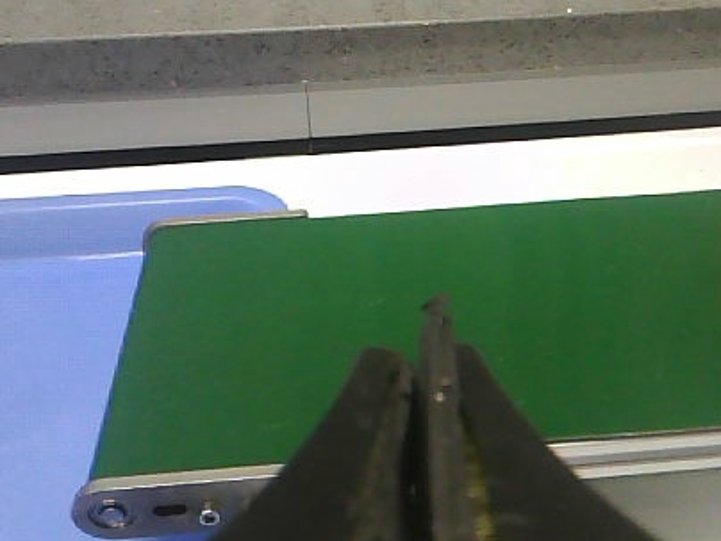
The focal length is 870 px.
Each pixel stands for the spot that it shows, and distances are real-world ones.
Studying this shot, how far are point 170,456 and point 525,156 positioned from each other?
1.174 ft

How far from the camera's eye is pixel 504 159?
1.951 feet

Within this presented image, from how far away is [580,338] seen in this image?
36.0cm

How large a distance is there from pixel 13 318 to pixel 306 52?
23.5 cm

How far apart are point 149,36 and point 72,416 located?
0.803 ft

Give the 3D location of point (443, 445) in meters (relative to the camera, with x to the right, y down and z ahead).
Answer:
(0.009, 0.018, 0.091)

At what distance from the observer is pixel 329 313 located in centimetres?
38.1

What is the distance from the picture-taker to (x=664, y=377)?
1.118ft

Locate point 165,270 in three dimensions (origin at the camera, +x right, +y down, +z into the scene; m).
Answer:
(-0.089, 0.000, 0.408)

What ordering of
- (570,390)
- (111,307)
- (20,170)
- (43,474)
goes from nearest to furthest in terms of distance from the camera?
1. (570,390)
2. (43,474)
3. (111,307)
4. (20,170)

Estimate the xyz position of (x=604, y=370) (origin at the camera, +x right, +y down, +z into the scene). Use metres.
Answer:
(0.096, 0.039, 0.345)

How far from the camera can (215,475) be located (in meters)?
0.317

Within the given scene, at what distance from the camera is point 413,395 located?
11.0 centimetres

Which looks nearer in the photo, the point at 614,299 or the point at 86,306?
the point at 614,299

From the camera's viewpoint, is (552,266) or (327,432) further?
(552,266)

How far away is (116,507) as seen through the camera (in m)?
0.319

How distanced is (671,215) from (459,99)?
0.216 m

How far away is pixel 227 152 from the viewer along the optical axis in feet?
2.014

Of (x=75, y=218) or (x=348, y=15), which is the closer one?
(x=75, y=218)

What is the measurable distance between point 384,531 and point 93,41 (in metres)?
0.523

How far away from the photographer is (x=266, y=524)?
0.252 ft

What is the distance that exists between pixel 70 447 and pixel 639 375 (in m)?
0.253

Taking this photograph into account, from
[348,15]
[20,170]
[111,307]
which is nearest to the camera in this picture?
[111,307]
